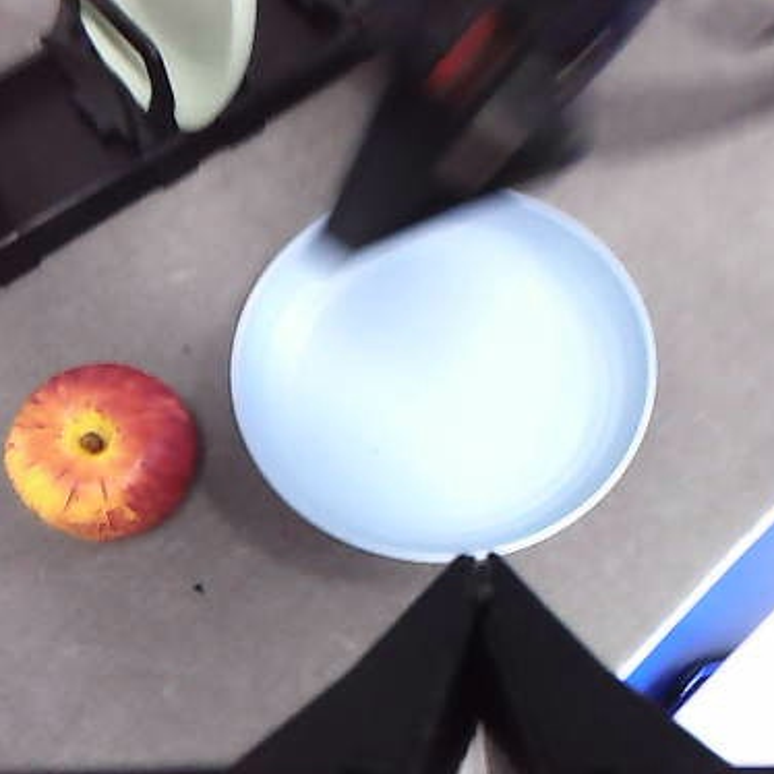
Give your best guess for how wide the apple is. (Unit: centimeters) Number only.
7.3
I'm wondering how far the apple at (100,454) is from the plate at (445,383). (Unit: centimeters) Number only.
15.7
